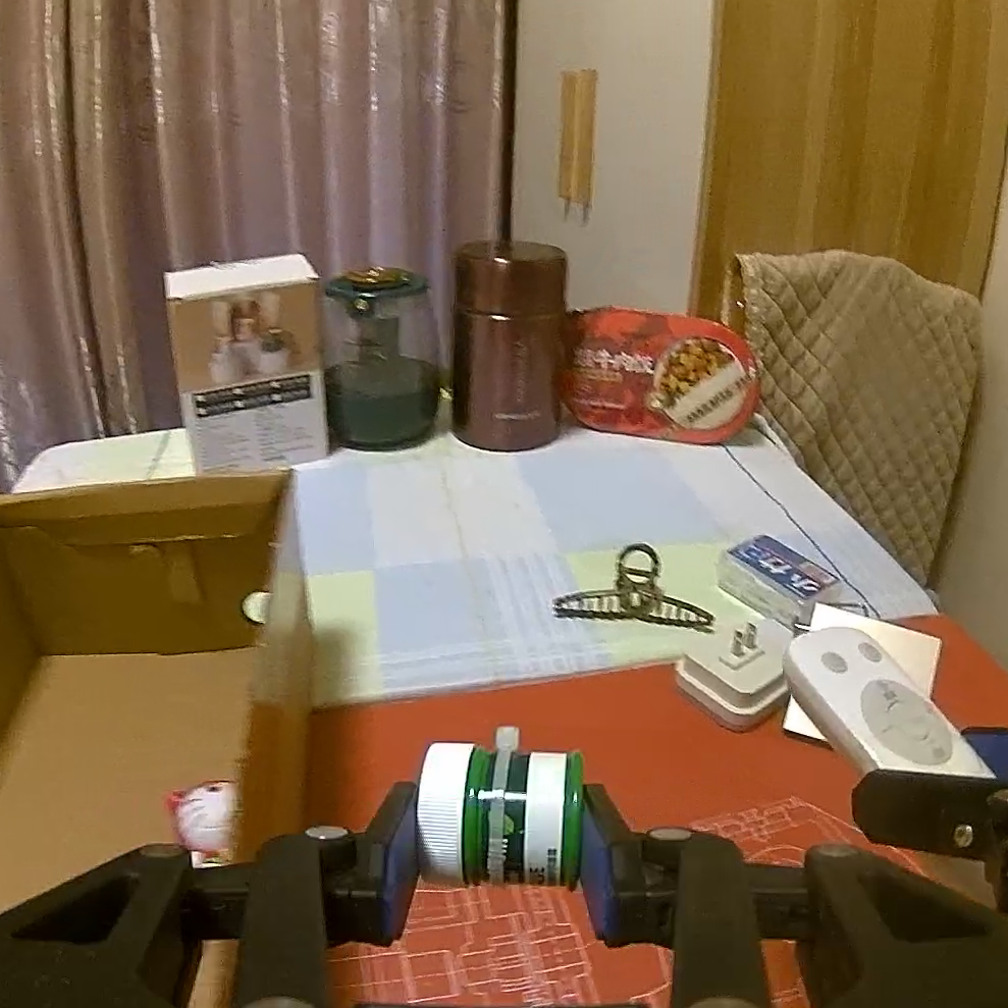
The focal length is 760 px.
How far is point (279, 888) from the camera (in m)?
0.09
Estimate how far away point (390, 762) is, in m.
0.42
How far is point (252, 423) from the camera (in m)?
0.66
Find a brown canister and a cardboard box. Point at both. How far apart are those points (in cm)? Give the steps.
Brown canister: pixel (508, 284), depth: about 65.0 cm
Cardboard box: pixel (247, 339), depth: about 61.1 cm
Gap across the image: about 23.6 cm
Depth gap = 65.0 - 61.1 = 3.9 cm
Straight-line distance = sqrt(gap across the image^2 + depth gap^2) = sqrt(23.6^2 + 3.9^2) = 23.9 cm
